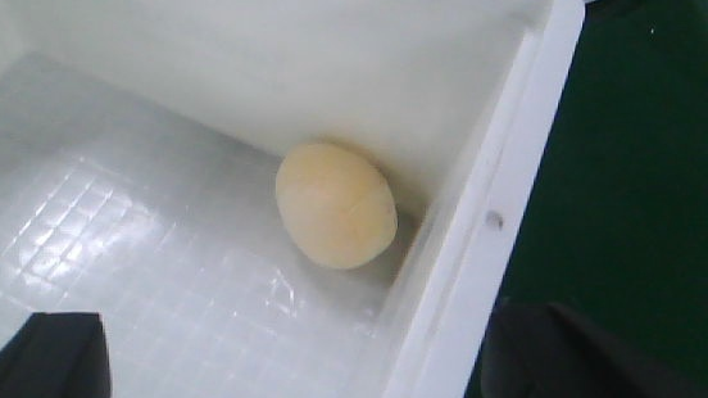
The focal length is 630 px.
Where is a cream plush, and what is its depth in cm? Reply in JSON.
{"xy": [336, 206], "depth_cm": 35.9}
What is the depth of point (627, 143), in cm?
47.0
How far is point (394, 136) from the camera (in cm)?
37.6
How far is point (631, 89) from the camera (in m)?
0.497
